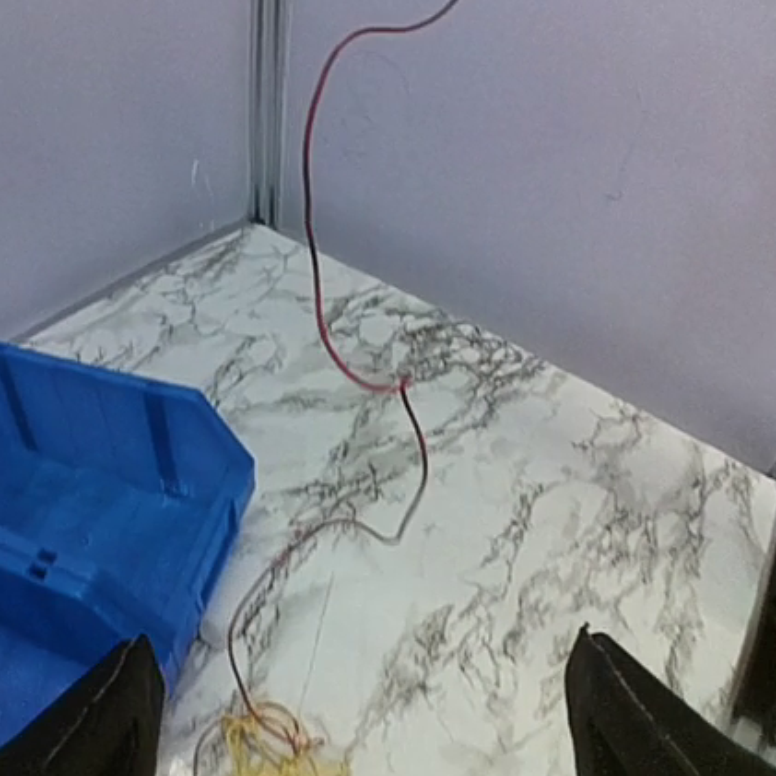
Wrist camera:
Operator: Measured only along the gripper's pointing direction, how far away from the fingertips is the blue bin at pixel x=45, y=513? Report lengths in mm.
Robot: approximately 275 mm
Operator: What lateral offset separates the blue bin at pixel x=45, y=513 from the gripper's fingertips? Report lengths in mm.
Robot: left 244 mm
